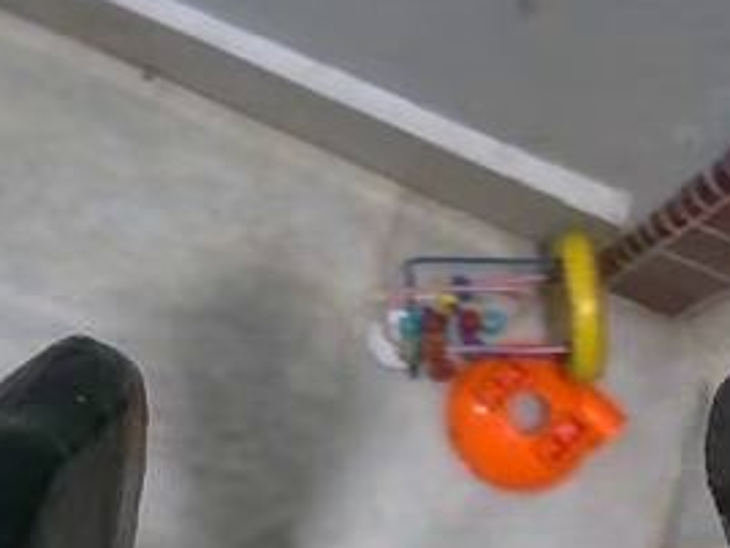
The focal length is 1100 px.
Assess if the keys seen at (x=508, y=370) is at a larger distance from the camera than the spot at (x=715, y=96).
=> Yes.
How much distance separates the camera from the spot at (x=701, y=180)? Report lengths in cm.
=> Its depth is about 55 centimetres.
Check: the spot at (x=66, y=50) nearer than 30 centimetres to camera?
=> No.
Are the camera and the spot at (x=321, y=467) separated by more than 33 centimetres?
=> Yes.
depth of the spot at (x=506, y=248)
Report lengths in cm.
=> About 71 centimetres from the camera.
